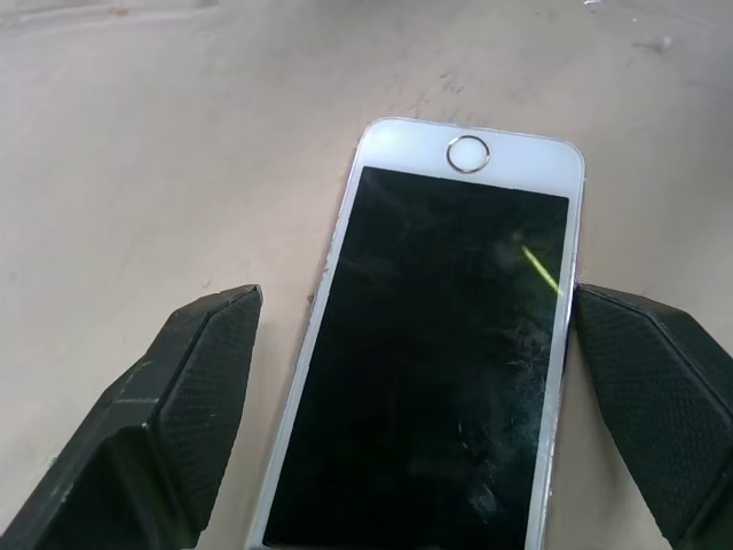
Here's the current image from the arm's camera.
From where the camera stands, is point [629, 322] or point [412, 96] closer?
Point [629, 322]
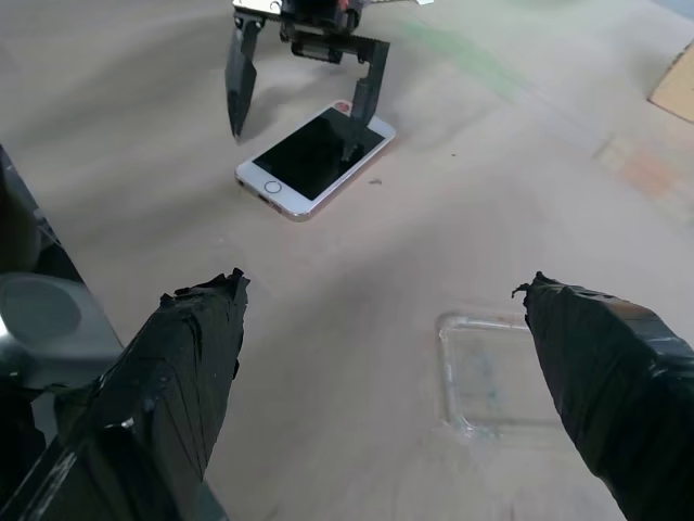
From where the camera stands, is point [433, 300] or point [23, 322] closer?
Point [433, 300]
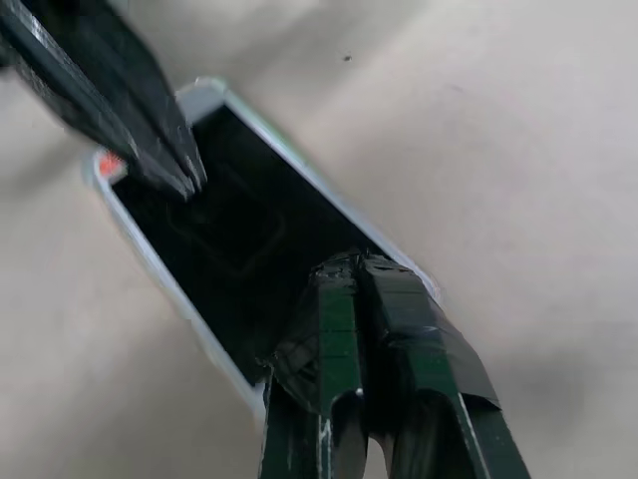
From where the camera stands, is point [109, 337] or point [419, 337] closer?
Point [419, 337]
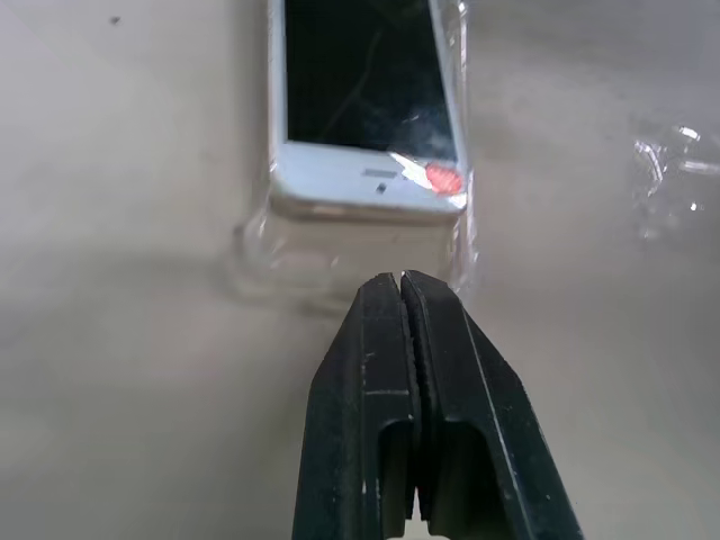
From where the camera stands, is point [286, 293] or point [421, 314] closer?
Point [421, 314]
